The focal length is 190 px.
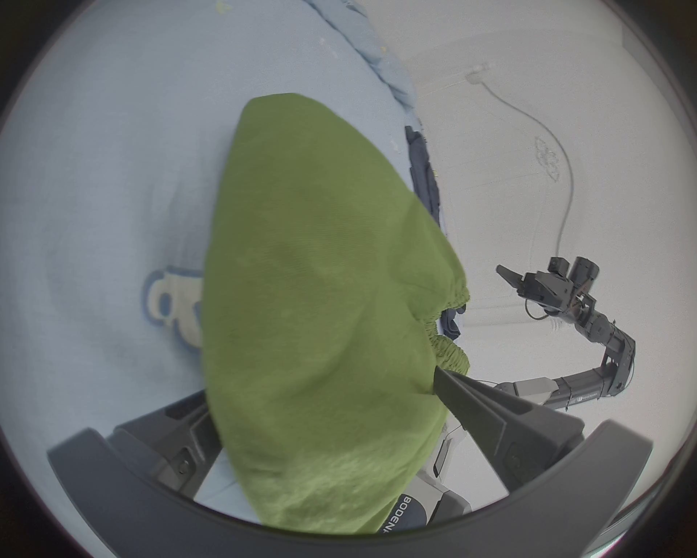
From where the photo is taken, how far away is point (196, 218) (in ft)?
0.228

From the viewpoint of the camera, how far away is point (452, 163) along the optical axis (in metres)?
0.751

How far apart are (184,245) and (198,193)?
2.7cm

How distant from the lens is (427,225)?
0.480 ft

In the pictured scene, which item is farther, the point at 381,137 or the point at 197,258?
the point at 381,137

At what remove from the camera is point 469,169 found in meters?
0.701

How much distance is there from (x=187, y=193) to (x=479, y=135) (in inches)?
44.21

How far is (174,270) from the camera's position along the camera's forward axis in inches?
2.41

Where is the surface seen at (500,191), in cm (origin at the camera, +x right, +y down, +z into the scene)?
(65.8, -37.6, 62.6)

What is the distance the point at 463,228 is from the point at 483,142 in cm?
45.0

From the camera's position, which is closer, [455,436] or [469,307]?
[455,436]

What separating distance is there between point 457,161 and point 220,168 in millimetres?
1015

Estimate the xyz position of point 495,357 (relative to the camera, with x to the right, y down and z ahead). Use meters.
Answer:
(0.644, 0.341, 0.652)

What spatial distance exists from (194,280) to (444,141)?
1.136 m

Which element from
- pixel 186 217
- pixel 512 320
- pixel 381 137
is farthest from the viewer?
pixel 512 320

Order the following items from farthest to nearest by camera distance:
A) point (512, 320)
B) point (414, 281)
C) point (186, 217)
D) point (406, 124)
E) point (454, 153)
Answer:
1. point (454, 153)
2. point (512, 320)
3. point (406, 124)
4. point (414, 281)
5. point (186, 217)

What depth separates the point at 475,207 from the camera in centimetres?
70.2

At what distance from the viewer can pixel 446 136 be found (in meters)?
0.752

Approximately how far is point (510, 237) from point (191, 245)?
3.079 feet

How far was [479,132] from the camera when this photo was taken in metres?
0.646

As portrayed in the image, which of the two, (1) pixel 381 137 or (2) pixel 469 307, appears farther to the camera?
(2) pixel 469 307

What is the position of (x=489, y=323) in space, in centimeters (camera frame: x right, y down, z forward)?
(60.9, 19.2, 67.8)

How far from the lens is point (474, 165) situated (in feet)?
2.249
